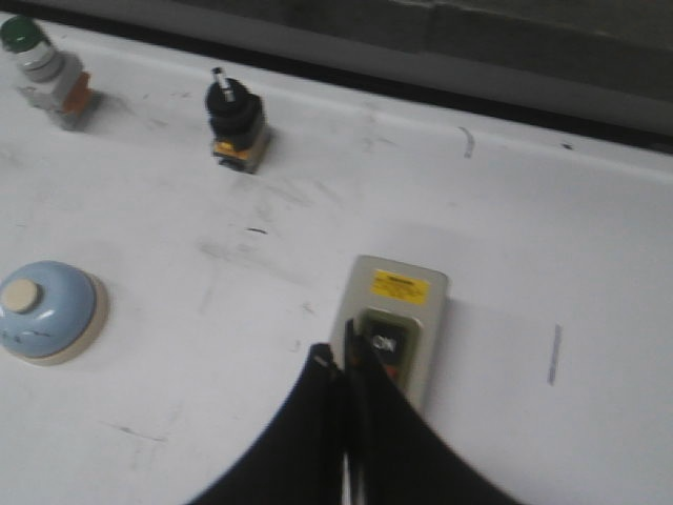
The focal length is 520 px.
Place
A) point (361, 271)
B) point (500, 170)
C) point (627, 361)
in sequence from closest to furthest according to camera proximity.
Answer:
point (361, 271) < point (627, 361) < point (500, 170)

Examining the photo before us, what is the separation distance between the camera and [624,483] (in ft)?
0.94

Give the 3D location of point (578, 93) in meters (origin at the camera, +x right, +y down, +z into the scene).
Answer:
(0.166, -0.099, 0.352)

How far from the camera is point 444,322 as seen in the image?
325 millimetres

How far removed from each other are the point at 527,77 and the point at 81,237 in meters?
0.32

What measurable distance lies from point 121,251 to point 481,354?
0.794ft

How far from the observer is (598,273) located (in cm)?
33.7

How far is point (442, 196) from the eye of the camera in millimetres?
362

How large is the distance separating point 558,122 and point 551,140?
0.02 meters

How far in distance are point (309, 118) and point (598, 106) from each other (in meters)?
0.20

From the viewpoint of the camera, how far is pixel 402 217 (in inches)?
14.00

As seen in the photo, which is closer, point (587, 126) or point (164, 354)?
point (164, 354)

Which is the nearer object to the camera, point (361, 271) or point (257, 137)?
point (361, 271)

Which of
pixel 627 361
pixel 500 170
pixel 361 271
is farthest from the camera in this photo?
pixel 500 170

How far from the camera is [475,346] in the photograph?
319 millimetres

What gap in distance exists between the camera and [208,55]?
414 millimetres

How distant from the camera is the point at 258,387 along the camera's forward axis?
31.0cm

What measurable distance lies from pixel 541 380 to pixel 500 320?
4.1 cm

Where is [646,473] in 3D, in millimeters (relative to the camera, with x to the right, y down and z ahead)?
(173, 129, 289)

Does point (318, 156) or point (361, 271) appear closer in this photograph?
point (361, 271)

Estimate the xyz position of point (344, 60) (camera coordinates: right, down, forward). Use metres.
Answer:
(0.008, -0.134, 0.388)

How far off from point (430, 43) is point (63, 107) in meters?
0.25

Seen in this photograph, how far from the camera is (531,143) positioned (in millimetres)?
378
